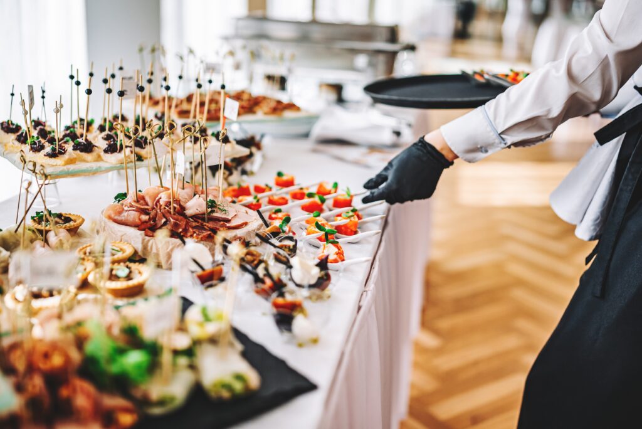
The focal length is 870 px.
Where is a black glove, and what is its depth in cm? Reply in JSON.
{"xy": [408, 175], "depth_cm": 159.5}
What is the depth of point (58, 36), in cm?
211.7
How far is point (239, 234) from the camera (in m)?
1.46
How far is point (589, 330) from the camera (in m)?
1.52
